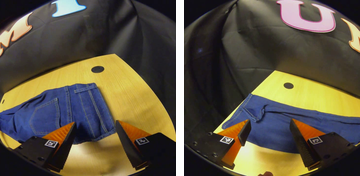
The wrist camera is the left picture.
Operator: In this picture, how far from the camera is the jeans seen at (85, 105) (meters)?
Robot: Somewhere near 0.199 m.
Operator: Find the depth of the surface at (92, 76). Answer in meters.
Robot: Roughly 0.298 m.
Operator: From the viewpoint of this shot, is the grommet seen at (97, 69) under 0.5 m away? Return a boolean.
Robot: True
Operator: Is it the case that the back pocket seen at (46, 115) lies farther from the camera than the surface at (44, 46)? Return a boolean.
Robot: False
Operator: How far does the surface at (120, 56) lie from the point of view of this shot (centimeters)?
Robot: That's 42.8 cm.
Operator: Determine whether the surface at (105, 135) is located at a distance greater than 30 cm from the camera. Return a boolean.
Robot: False
